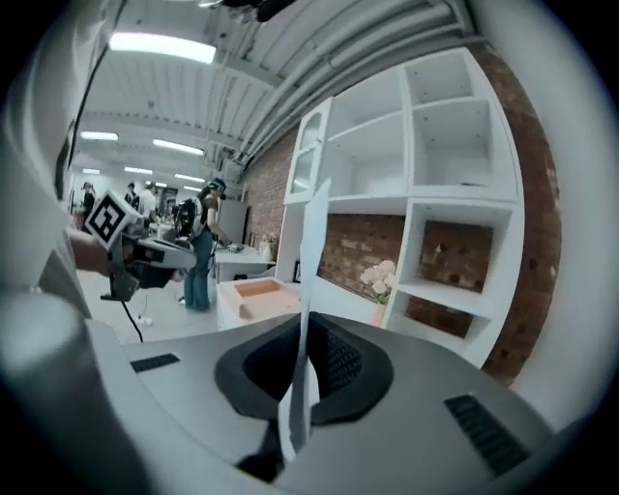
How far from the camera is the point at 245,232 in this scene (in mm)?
2814

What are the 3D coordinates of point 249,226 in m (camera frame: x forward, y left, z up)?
(2.648, 1.158, 0.317)

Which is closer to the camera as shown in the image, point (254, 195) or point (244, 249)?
point (244, 249)

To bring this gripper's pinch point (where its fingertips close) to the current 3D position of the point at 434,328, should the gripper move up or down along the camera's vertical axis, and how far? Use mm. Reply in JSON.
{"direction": "down", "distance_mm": 295}

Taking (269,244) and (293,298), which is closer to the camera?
(293,298)

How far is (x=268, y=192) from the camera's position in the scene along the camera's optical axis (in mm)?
2074

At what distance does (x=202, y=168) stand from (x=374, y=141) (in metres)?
4.878

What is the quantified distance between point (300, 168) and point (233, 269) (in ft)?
3.527

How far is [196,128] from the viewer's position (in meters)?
2.227

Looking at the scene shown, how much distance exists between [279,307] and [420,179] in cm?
75.3

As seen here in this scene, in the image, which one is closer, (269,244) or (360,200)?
(360,200)

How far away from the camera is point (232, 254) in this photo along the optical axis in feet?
5.113

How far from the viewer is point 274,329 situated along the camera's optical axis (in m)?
0.080

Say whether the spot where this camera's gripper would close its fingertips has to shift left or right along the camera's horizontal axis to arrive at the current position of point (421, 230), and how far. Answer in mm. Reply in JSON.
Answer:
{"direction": "right", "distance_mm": 409}

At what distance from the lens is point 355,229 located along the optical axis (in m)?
0.853

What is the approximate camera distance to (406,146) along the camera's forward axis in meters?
0.355

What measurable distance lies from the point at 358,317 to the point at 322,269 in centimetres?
46.4

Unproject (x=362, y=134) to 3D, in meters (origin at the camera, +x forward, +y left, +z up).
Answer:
(0.541, -0.232, 0.482)

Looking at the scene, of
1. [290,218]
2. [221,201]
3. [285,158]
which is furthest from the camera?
[221,201]

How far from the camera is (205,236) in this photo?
137.5cm

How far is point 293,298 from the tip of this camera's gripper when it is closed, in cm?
69.5

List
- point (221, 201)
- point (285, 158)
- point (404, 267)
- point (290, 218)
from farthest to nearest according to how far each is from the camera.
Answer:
point (221, 201) → point (285, 158) → point (290, 218) → point (404, 267)

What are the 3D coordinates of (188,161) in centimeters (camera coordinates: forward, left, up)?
(318.9, 354.7, 237.5)

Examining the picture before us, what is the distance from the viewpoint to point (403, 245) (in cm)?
36.1

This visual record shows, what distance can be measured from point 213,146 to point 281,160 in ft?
8.471

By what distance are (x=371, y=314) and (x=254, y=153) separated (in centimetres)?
328.9

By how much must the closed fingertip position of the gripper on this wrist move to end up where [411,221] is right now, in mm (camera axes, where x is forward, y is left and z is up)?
(249, -289, 113)
